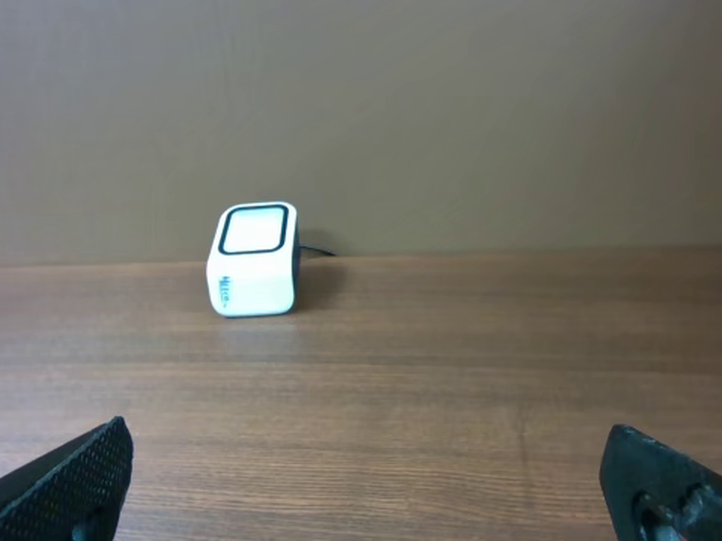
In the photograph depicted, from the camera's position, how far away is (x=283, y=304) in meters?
0.508

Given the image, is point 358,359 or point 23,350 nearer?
point 358,359

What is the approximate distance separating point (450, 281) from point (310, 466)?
0.287 m

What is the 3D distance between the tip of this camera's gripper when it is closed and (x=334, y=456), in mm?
259

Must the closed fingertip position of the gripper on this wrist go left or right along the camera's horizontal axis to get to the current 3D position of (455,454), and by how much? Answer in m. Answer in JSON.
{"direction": "right", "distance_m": 0.062}

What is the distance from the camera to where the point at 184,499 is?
312 mm

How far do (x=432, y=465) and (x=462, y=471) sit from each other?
0.065ft

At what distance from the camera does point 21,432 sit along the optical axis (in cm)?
38.3

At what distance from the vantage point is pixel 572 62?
1.661 ft

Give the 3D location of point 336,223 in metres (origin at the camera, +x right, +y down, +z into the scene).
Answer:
(-0.031, -0.060, 0.621)

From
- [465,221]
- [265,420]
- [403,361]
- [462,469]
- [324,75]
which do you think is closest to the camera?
[462,469]

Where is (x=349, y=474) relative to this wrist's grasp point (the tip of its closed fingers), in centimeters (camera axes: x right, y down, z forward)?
(-0.8, 9.9, 22.5)

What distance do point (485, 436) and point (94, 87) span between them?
57.1 centimetres

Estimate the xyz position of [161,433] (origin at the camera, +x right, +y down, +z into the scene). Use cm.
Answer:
(-15.0, 12.3, 36.8)

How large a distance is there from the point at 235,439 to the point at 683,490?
13.02 inches

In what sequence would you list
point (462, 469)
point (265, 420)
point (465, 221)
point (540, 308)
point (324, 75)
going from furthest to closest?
point (465, 221) → point (324, 75) → point (540, 308) → point (265, 420) → point (462, 469)

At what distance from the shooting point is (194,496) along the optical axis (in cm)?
31.4

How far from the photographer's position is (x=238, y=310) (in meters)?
0.511

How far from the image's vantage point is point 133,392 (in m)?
0.417

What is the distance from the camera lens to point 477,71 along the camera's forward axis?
52.1 centimetres

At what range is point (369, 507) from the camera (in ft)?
0.971

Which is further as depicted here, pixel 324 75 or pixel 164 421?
pixel 324 75

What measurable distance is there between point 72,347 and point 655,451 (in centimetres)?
53.5

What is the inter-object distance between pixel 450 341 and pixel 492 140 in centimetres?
24.8

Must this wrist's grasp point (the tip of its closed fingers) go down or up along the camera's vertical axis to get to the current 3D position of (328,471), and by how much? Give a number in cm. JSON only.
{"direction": "down", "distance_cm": 9.9}

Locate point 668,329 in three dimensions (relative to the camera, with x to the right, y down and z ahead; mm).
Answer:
(279, 54, 435)

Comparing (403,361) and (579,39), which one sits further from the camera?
(579,39)
